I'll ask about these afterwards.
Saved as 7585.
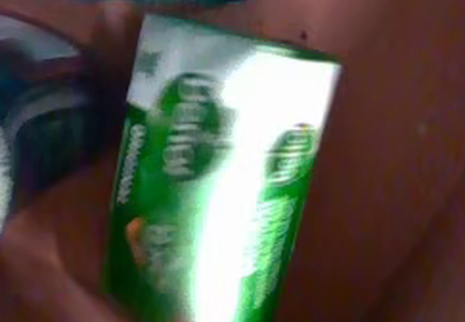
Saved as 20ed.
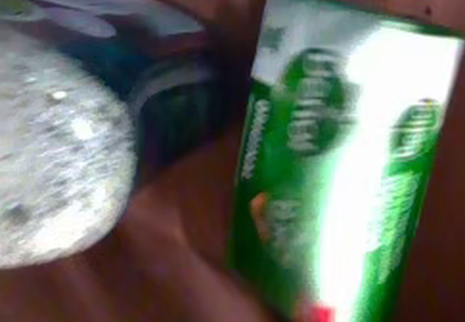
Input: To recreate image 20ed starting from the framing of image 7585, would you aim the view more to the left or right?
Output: left
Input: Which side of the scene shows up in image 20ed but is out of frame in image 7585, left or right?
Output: left
